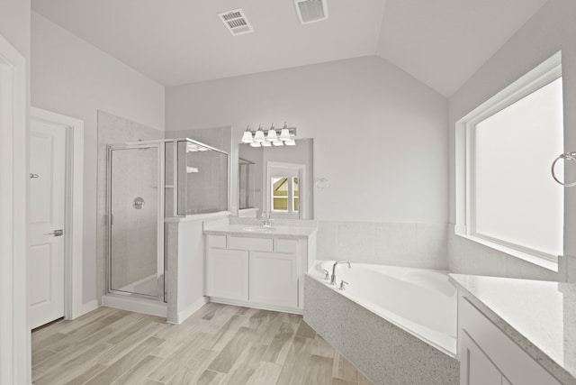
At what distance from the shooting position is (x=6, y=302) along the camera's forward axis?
52.6 inches

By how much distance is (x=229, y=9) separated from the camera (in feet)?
7.55

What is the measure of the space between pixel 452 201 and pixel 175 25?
3259 millimetres

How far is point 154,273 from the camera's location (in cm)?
275

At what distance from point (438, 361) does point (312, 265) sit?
1.56 meters

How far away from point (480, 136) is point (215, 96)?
3114 millimetres

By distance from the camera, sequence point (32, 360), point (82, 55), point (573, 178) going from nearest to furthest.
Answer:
point (573, 178), point (32, 360), point (82, 55)

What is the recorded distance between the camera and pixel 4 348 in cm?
133

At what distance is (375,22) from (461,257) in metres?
2.36

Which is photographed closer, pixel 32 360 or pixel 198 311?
pixel 32 360

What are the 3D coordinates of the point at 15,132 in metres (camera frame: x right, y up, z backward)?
(-1.43, 0.32, -1.38)

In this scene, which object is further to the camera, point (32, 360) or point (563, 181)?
point (32, 360)

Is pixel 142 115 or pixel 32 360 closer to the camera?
pixel 32 360

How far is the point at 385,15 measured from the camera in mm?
2371

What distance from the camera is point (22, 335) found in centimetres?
142

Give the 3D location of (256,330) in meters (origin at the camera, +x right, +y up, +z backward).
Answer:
(-0.28, -1.25, -2.38)

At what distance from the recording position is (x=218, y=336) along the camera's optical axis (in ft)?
7.47

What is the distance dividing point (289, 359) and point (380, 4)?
9.72 feet

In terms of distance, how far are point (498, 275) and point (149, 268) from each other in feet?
10.2

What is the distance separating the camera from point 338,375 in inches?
70.4

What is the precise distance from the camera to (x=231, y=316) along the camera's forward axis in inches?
105

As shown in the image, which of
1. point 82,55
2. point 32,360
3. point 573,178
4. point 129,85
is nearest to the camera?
point 573,178

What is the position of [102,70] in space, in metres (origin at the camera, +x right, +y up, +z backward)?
(-2.06, 1.34, -2.92)
